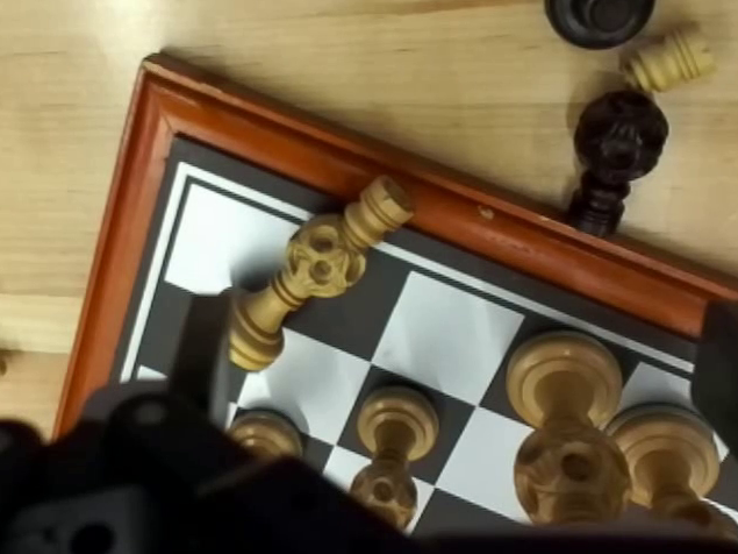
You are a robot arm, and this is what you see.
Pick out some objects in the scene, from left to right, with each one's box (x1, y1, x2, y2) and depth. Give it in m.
- light wooden chess piece: [229, 176, 414, 371]; 0.263 m
- light wooden chess piece: [349, 386, 438, 530]; 0.295 m
- light wooden chess piece: [506, 332, 630, 525]; 0.271 m
- dark wooden chess piece: [567, 90, 668, 237]; 0.251 m
- light wooden chess piece: [622, 26, 716, 94]; 0.246 m

